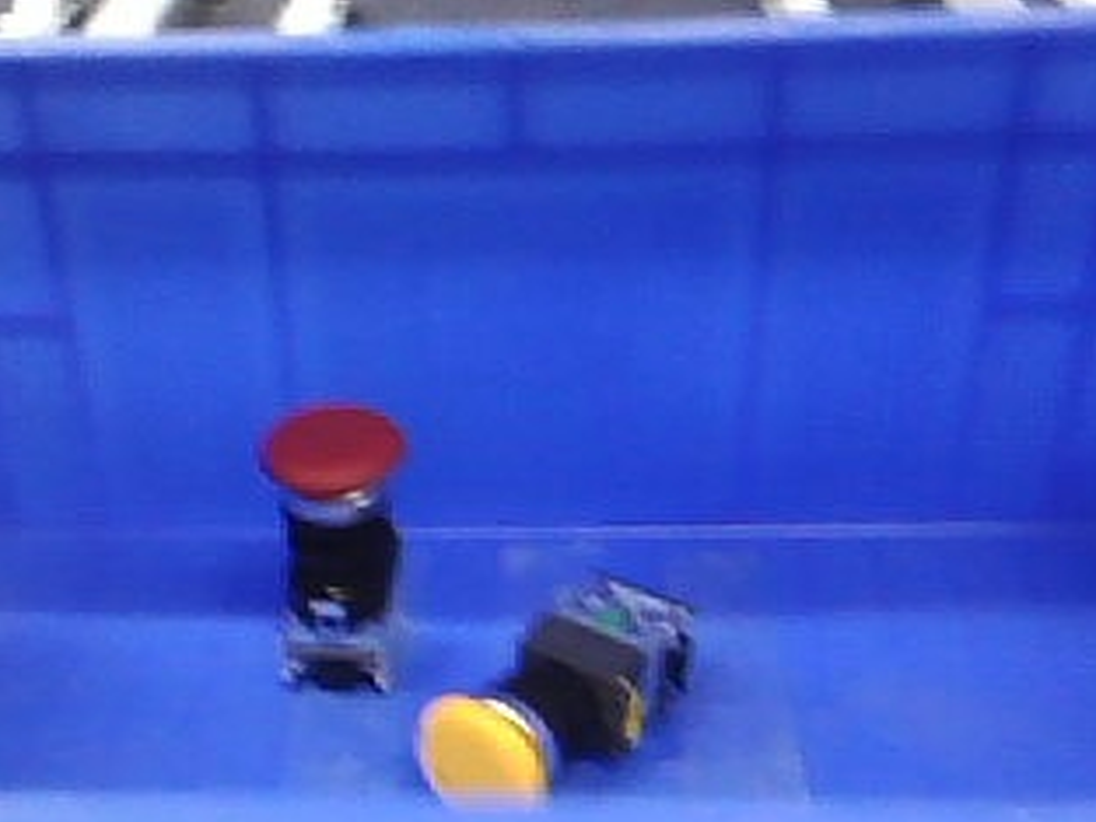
### Determine whether the red button at (334, 459) is narrower than 0.82 inches. Return a boolean.
false

### What's the camera depth reading for the red button at (334, 459) in inches?
approximately 17.7 inches

### What's the distance from my viewpoint to the yellow button at (491, 750) in inches?
approximately 17.0 inches

### Based on this photo, what's the distance between the red button at (334, 459) and the yellow button at (491, 750) in inches?
approximately 3.4 inches

